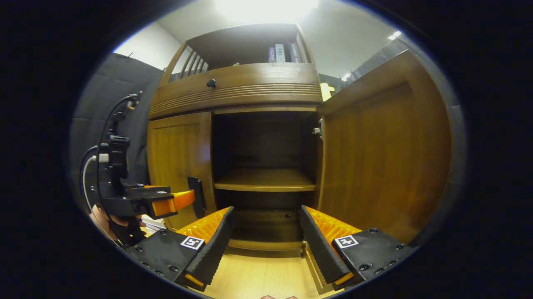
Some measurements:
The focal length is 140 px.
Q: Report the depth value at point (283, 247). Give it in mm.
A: 372 millimeters.
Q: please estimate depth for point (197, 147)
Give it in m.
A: 0.316 meters.
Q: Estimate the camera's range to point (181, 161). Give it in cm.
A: 32.2 centimeters.
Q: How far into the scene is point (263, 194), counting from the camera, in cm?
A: 69.6 centimeters.
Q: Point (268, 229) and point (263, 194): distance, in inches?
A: 9.3 inches.
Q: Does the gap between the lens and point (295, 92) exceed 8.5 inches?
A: Yep.
